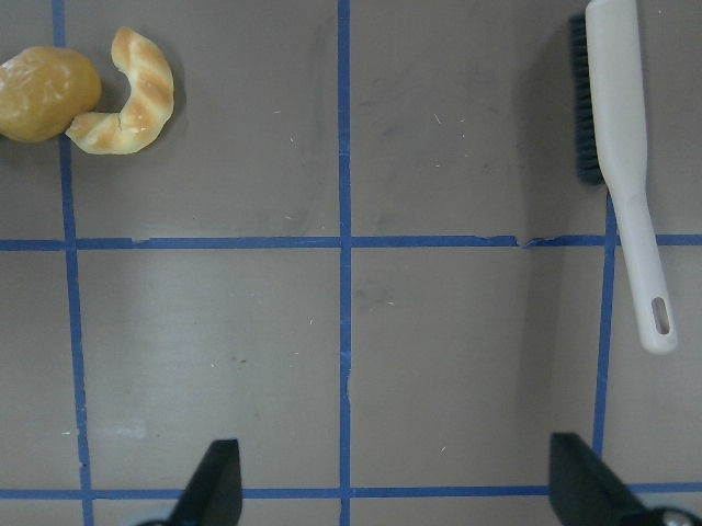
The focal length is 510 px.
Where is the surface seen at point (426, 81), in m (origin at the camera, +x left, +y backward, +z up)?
(-0.063, -0.436, 0.157)

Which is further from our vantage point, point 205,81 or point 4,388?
point 4,388

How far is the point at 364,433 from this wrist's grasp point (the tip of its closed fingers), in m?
0.330

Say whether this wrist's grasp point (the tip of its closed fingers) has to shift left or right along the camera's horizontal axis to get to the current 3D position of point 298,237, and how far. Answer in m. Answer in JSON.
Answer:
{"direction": "left", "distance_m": 0.060}

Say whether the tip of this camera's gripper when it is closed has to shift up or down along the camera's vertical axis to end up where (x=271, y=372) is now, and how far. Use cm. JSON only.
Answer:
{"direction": "down", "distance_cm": 4.0}

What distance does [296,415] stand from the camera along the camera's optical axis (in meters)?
0.472

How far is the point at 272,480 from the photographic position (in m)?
0.480

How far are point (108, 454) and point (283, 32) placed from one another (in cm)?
41.4

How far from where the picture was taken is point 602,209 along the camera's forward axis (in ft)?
1.480

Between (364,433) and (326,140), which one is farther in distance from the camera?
(364,433)

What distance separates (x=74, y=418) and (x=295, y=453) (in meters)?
0.208

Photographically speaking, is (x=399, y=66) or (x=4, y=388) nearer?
(x=399, y=66)

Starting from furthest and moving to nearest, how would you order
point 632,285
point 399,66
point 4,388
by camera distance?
1. point 4,388
2. point 399,66
3. point 632,285

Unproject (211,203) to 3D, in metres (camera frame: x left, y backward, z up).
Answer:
(0.124, -0.448, 0.054)

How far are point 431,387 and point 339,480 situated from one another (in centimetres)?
12.5

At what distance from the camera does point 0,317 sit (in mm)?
458

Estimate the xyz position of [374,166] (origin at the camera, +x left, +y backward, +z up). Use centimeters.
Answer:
(-1.9, -44.5, 8.6)

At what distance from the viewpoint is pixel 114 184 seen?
446 millimetres

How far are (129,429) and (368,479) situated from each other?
0.745ft

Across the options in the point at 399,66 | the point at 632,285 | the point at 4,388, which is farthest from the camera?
the point at 4,388

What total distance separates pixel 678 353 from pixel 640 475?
0.123 metres

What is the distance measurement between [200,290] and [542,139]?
330 mm

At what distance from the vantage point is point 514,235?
453 mm

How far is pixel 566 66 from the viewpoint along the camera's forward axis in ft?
1.429

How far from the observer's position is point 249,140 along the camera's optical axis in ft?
1.448

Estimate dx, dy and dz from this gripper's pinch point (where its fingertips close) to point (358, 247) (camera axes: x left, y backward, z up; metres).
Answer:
(0.007, -0.293, 0.074)

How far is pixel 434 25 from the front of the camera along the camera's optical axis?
1.413 ft
